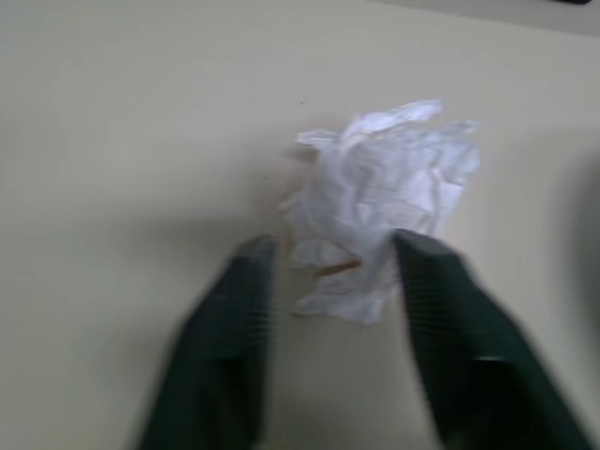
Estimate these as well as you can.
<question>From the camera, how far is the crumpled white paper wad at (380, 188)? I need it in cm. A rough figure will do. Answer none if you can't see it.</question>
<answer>10 cm</answer>
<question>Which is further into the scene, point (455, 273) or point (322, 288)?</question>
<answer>Point (322, 288)</answer>
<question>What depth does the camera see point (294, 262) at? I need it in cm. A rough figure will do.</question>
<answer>12 cm</answer>
